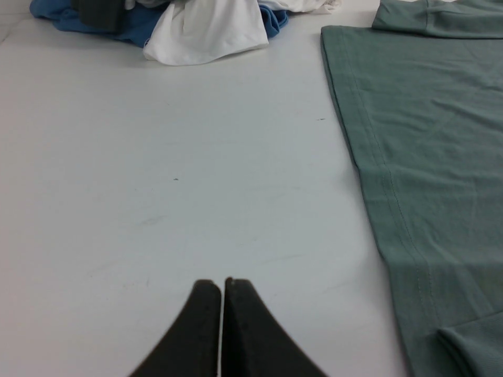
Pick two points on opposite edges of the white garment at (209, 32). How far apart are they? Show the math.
Real size ≈ 12.9 cm
Edge pixels: (152, 32), (265, 32)
Apparent size = 265 - 152 = 113 px
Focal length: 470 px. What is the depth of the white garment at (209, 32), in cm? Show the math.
Distance from the camera = focal length × real size / apparent size = 470 × 12.9 / 113 = 53.7 cm
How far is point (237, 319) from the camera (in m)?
0.094
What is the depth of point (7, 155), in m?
0.431
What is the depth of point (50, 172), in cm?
40.2
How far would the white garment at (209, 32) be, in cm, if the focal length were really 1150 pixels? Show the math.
Distance from the camera = focal length × real size / apparent size = 1150 × 12.9 / 113 = 131.3 cm
